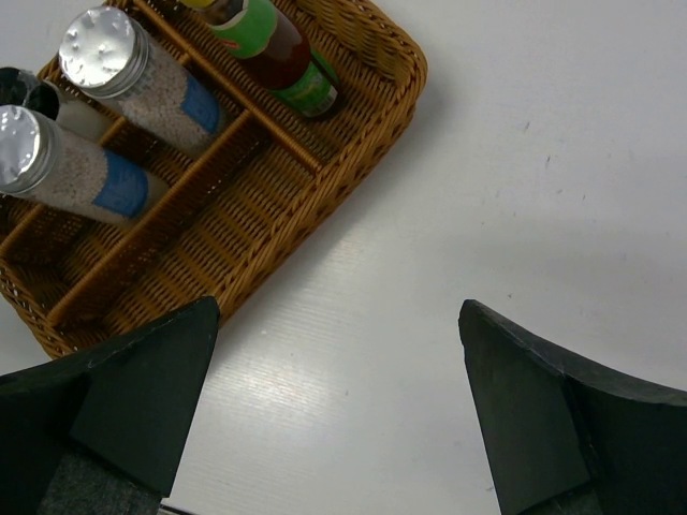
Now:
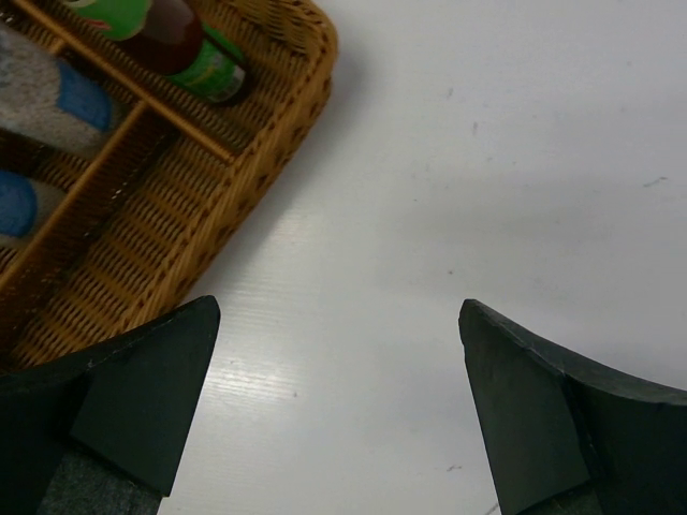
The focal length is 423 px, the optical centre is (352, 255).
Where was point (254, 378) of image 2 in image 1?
[311, 372]
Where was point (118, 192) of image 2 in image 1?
[213, 188]
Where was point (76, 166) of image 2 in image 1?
[180, 163]
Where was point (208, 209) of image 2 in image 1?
[293, 210]
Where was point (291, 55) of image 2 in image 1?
[380, 80]
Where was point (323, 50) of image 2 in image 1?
[413, 78]
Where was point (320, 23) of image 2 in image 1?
[412, 53]
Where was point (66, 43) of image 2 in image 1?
[190, 57]
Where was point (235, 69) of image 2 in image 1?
[330, 89]
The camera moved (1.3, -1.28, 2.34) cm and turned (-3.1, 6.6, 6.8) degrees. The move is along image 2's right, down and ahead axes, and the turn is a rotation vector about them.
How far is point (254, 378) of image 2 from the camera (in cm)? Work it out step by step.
Match in image 1: (311, 372)
Lens distortion: small
Corrected for the turn = (311, 372) rotated by (3.1, -6.6, -6.8) degrees = (275, 356)
Disparity in y = 356 - 378 = -22 px
Pixels from centre = 356 - 255 = 101 px
Depth = (focal length · move down - pixels from centre · move ahead) / disparity = (423 · (-1.28) - 101 · 2.34) / (-22) = (-541.44 - 236.34) / (-22) = -777.78 / (-22) = 35.4 cm
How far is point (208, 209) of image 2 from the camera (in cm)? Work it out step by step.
Match in image 1: (293, 210)
Lens distortion: small
Corrected for the turn = (293, 210) rotated by (3.1, -6.6, -6.8) degrees = (235, 196)
Disparity in x = 235 - 208 = 27 px
Pixels from centre = 235 - 352 = -117 px
Depth = (focal length · move right - pixels from centre · move ahead) / disparity = (423 · 1.3 - (-117) · 2.34) / 27 = (549.9 - (-273.78)) / 27 = 823.68 / 27 = 30.5 cm
